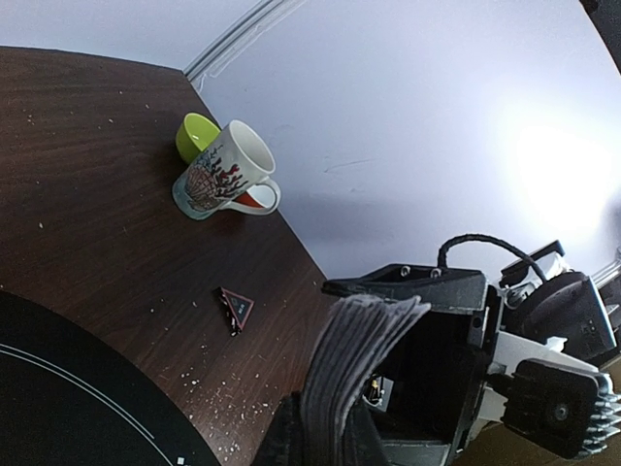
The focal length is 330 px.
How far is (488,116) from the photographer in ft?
2.052

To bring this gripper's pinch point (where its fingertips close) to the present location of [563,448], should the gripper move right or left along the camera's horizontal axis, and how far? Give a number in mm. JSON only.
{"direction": "right", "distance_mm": 96}

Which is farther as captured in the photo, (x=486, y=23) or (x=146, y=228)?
(x=486, y=23)

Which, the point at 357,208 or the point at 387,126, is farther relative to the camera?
the point at 357,208

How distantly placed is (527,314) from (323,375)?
189 millimetres

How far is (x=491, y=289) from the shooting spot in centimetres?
16.0

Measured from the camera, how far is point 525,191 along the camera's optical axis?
65.1cm

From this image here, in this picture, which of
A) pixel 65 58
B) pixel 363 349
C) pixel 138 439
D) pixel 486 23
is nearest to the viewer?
pixel 363 349

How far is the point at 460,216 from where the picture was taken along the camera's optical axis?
702 millimetres

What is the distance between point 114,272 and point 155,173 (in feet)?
0.626

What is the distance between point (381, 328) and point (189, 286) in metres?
0.360

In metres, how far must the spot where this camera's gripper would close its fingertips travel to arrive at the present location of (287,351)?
0.419

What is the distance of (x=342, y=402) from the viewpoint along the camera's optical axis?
0.250 ft

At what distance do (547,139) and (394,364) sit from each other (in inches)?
28.08

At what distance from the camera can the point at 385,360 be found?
0.186 metres

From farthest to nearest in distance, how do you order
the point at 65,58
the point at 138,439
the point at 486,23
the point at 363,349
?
the point at 486,23 → the point at 65,58 → the point at 138,439 → the point at 363,349

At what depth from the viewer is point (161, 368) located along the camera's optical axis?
0.291 meters

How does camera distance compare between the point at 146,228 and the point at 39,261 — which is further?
the point at 146,228

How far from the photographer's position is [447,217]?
710 millimetres

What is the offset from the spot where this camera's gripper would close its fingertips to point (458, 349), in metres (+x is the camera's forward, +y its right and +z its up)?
(0.062, 0.072, -0.004)

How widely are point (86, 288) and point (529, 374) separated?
352 millimetres

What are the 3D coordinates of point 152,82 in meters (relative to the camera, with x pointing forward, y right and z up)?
(0.536, -0.331, 0.318)

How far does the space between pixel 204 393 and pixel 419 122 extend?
0.653 metres

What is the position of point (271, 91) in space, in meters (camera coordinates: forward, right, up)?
(0.717, -0.116, 0.359)

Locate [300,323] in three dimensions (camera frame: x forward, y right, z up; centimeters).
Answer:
(56.7, -3.5, -14.4)

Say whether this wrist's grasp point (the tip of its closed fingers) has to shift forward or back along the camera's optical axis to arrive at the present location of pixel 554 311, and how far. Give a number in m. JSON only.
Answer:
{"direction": "forward", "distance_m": 0.088}

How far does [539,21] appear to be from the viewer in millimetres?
524
